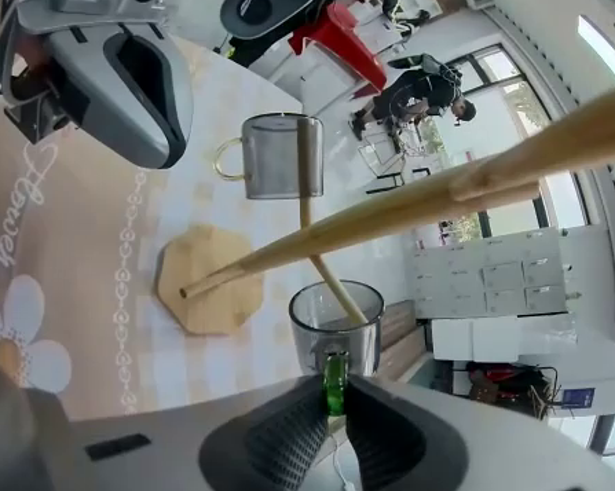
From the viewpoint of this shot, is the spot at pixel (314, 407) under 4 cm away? no
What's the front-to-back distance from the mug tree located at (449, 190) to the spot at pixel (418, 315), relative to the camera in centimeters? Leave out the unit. 228.2
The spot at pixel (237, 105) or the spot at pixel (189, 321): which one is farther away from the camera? spot at pixel (237, 105)
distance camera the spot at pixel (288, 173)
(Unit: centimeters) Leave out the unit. 12.5
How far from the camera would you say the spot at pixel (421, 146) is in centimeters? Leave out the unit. 323.3
